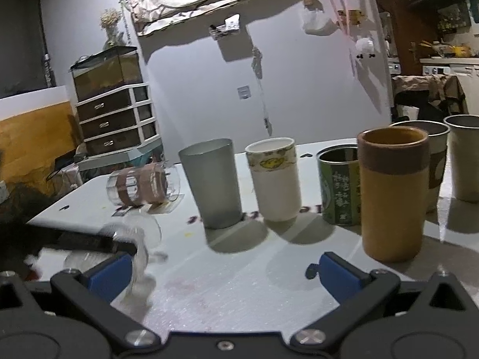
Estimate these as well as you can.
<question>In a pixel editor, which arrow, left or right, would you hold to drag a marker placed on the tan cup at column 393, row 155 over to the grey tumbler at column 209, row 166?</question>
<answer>Left.</answer>
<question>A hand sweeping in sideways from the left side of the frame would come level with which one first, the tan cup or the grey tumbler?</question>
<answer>The grey tumbler.</answer>
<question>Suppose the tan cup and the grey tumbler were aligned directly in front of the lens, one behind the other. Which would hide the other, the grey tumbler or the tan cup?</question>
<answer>The tan cup.</answer>
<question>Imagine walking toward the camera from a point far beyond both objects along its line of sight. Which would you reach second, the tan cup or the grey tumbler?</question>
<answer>The tan cup.</answer>
